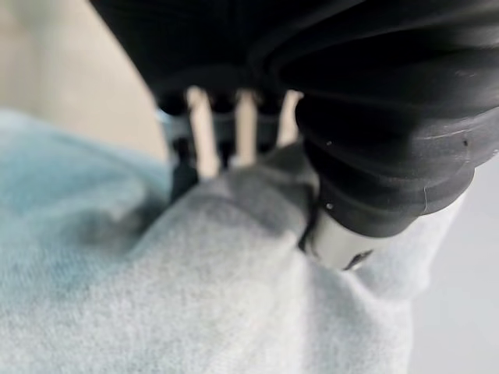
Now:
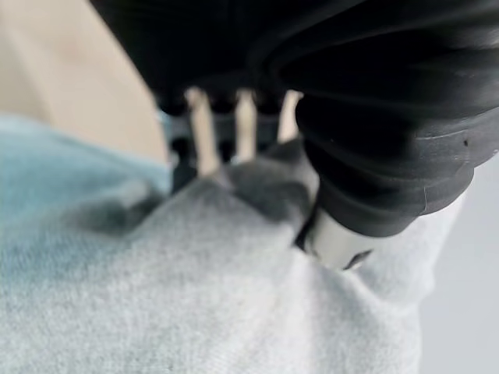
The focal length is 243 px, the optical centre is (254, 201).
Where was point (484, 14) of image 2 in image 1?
on the gripper
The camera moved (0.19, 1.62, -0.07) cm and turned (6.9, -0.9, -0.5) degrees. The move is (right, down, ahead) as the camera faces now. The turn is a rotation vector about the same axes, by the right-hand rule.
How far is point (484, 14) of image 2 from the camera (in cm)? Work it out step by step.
In image 1: it moves with the camera, so can't triangulate
Depth ≈ 3.8 cm
